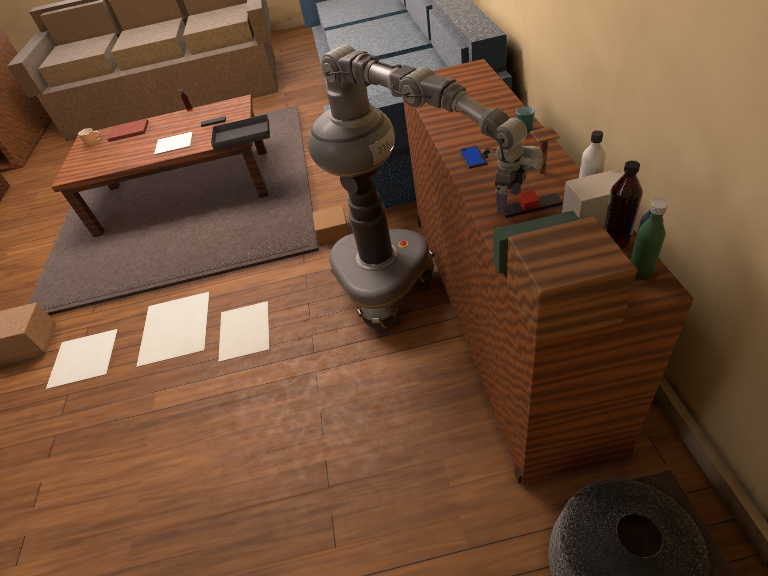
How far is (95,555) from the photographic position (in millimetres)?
1899

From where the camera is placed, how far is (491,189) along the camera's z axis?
66.09 inches

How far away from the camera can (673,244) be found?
1.705 m

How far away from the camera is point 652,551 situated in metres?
1.442

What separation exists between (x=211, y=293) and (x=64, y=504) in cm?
117.7

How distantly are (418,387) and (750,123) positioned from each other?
57.35 inches

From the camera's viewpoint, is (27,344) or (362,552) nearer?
(362,552)

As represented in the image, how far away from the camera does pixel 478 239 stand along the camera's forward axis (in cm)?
159.7

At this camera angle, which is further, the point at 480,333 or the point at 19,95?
the point at 19,95

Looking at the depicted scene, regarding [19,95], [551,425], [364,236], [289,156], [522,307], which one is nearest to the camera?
[522,307]

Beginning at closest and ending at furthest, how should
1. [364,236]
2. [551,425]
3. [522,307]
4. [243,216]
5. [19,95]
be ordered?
[522,307], [551,425], [364,236], [243,216], [19,95]

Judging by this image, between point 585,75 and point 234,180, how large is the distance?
2393mm

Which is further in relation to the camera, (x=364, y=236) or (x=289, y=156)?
(x=289, y=156)

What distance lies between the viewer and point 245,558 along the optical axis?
5.939ft

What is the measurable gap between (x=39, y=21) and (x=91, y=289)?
3099 mm

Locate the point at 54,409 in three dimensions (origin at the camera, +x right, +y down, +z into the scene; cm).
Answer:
(-154.9, 57.1, 241.2)

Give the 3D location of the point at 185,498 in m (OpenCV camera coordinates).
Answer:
(-0.774, 0.821, 2.002)

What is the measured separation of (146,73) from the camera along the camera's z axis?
4.230 m

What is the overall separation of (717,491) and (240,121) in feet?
9.811

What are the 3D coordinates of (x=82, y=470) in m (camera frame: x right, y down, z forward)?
(-1.269, 0.768, 2.159)

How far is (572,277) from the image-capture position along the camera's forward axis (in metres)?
1.117

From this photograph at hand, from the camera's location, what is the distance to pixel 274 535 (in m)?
1.851

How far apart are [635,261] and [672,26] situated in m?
0.726
